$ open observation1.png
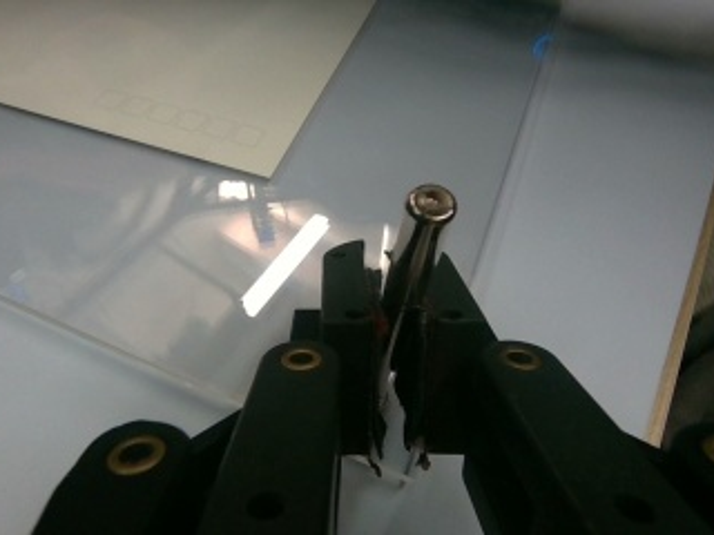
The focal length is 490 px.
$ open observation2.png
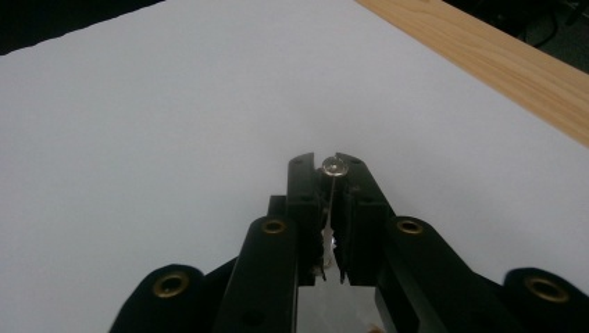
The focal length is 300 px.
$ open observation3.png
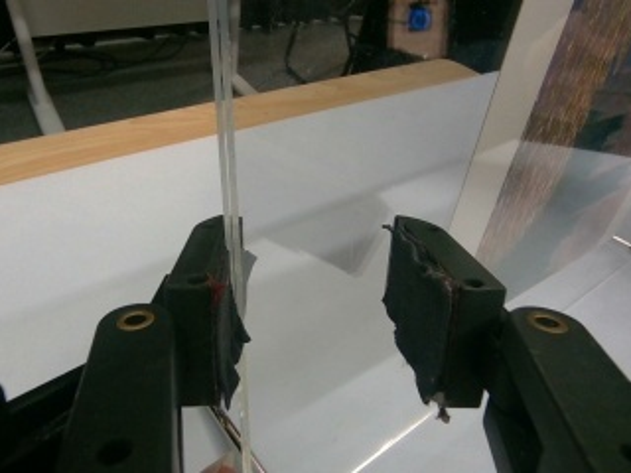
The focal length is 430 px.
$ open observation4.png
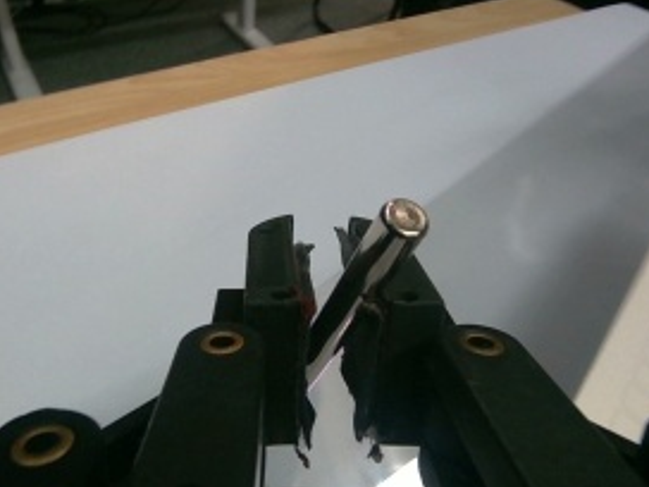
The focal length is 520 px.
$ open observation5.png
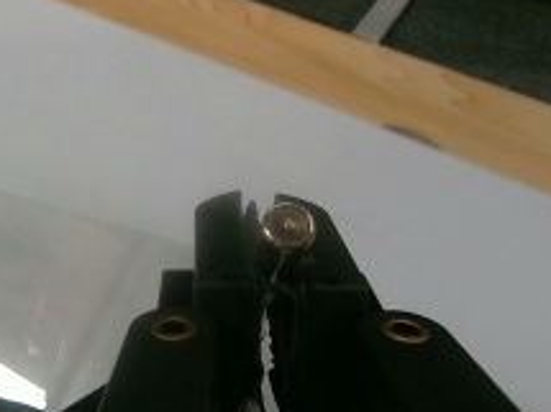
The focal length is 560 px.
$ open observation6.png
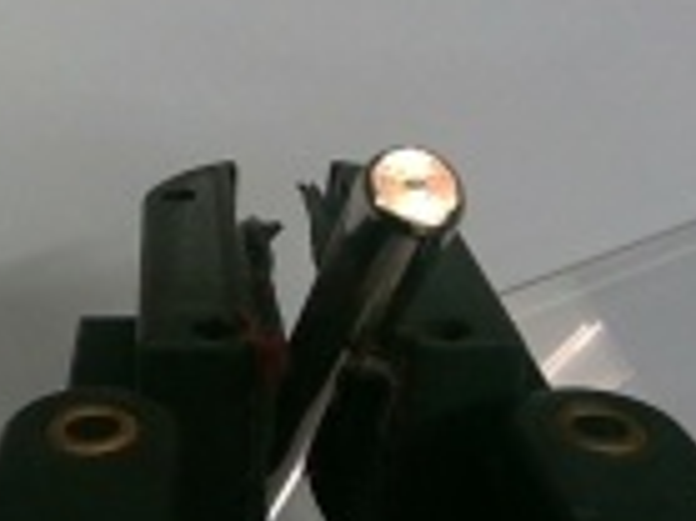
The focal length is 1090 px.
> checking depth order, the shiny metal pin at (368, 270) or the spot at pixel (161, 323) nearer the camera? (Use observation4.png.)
The shiny metal pin at (368, 270).
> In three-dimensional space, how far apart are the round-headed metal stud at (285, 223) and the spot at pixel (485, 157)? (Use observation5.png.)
About 23.5 cm.
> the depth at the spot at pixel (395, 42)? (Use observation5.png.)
About 142.6 cm.
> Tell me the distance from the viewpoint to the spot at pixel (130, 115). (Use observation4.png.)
About 34.0 cm.
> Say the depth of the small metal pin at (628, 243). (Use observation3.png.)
About 35.1 cm.
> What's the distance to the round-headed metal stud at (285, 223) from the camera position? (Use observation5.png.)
About 9.1 cm.
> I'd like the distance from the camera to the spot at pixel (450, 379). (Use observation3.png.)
About 7.7 cm.
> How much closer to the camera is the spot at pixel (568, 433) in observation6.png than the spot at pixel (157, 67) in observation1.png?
10.8 cm.
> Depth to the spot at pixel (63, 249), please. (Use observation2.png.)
About 13.5 cm.
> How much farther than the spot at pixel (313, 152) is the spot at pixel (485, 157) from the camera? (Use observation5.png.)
About 4.2 cm.
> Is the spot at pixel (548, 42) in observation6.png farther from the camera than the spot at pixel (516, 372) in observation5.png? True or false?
False.
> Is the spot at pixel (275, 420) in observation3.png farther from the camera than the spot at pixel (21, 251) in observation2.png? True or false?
True.
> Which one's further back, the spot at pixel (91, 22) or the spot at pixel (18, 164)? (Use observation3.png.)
The spot at pixel (91, 22).
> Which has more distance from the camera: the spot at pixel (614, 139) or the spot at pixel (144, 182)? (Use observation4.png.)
The spot at pixel (614, 139).
